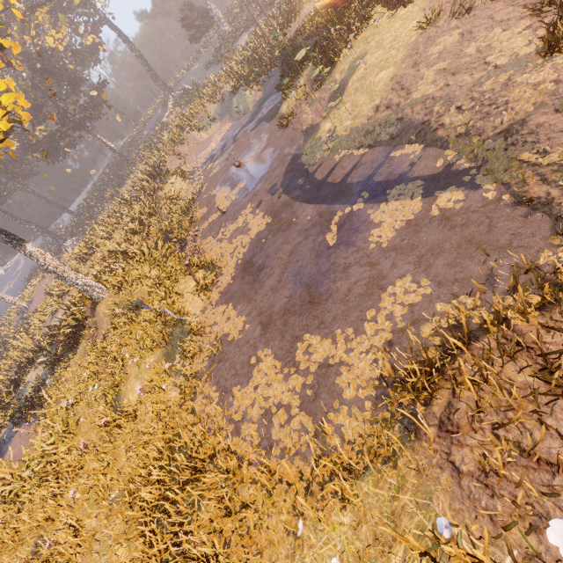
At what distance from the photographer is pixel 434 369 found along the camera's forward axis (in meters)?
3.68

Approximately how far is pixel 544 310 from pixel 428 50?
26.7 ft

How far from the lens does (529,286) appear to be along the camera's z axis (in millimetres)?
3756

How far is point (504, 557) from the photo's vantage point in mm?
2289

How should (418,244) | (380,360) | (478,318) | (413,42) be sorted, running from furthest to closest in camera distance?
(413,42) > (418,244) > (380,360) > (478,318)

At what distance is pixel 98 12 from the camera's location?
39.9 meters

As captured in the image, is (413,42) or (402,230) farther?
(413,42)

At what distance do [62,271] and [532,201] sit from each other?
49.4 ft

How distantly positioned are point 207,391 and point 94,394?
5.52m

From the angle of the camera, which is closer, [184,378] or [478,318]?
[478,318]

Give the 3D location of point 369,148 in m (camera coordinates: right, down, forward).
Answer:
(2.53, -3.82, 8.06)

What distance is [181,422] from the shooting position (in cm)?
630

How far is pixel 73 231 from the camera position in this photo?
167ft

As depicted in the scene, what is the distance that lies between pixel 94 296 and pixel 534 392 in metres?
14.8

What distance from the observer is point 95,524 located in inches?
254

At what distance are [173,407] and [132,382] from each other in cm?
236

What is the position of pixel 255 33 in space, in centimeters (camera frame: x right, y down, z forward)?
(-260, -2484, 2823)

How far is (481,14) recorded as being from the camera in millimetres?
7094

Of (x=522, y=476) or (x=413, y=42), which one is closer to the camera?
(x=522, y=476)

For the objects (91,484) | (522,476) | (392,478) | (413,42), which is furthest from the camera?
(413,42)

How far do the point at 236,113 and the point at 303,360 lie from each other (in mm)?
24085

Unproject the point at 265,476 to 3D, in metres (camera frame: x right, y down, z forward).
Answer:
(-0.26, 3.10, 4.48)

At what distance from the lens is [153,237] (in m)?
16.0
